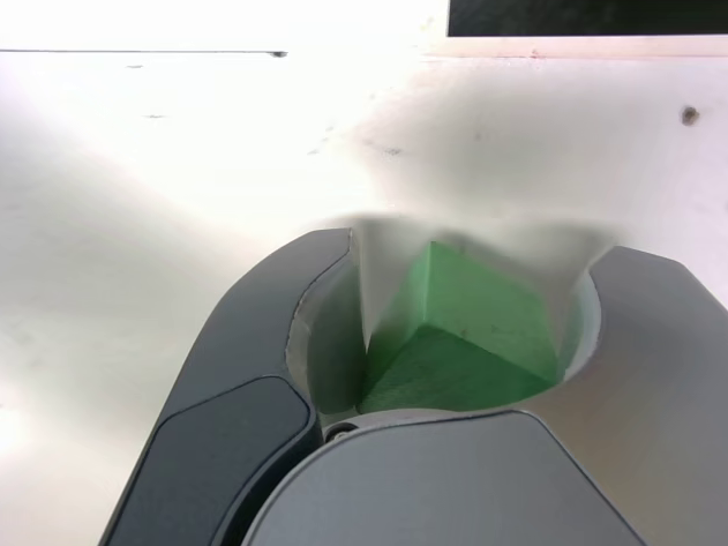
What distance separates the spot at pixel (15, 94) from the camera? -> 0.161 metres
Distance from the spot at pixel (502, 58) to the spot at pixel (9, 201)? -> 0.201 metres
How far does the camera sit from the spot at pixel (36, 505)? -> 0.329 metres
How much distance separates the camera from the spot at pixel (90, 196)? -> 0.179 metres
Range to the spot at pixel (9, 201)? -> 0.187 metres
